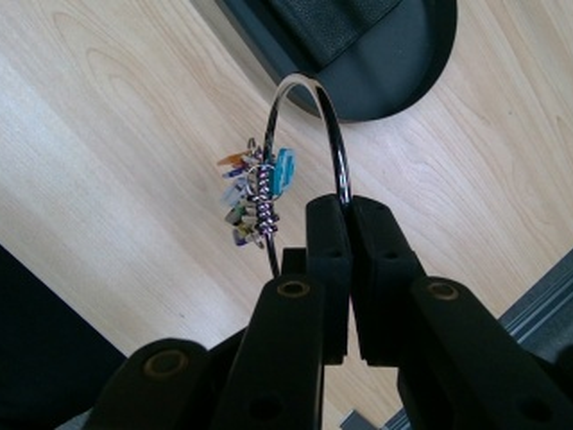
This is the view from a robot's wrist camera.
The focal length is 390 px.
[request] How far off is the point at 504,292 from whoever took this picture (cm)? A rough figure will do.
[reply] Around 37 centimetres.
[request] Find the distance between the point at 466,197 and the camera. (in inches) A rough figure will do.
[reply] Looks like 14 inches.
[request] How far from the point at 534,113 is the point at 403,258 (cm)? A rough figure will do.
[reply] Roughly 35 centimetres.
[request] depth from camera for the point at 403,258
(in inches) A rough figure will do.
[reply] About 3 inches.
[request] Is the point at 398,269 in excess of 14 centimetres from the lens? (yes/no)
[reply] No
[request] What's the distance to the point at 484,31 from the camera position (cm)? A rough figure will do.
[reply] It's 32 centimetres away.
